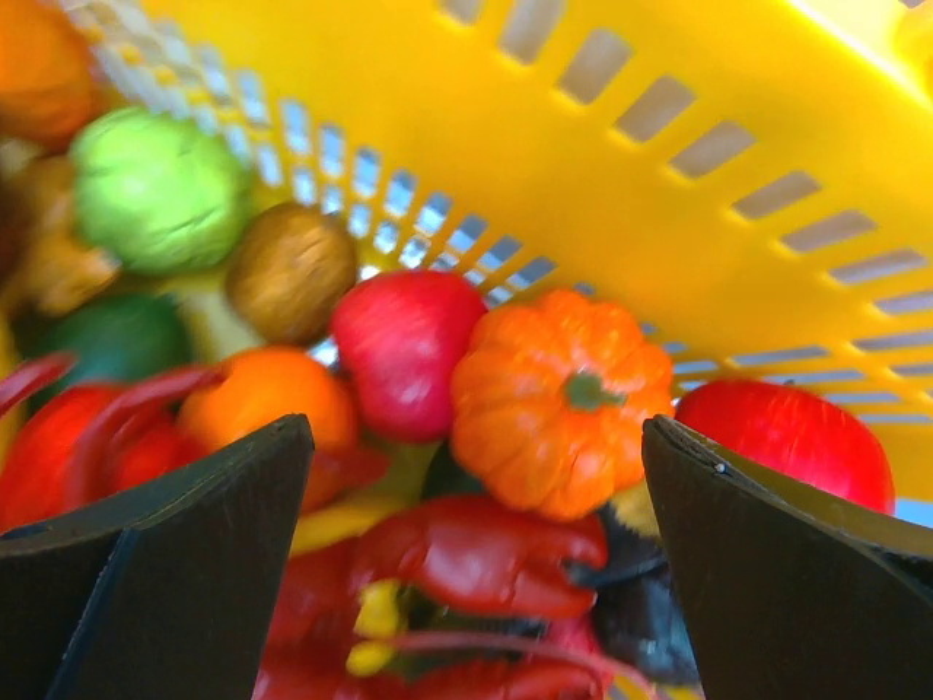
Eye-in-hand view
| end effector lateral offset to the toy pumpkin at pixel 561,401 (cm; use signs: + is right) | 2.8 |
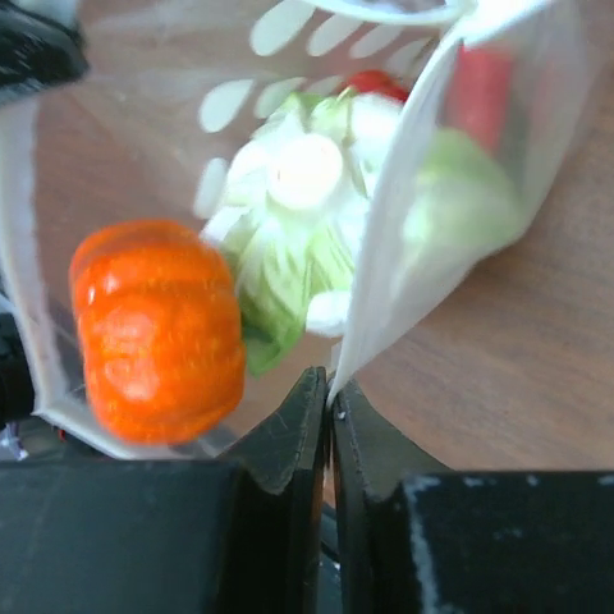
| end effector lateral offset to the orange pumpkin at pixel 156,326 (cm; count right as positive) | -5.0 |
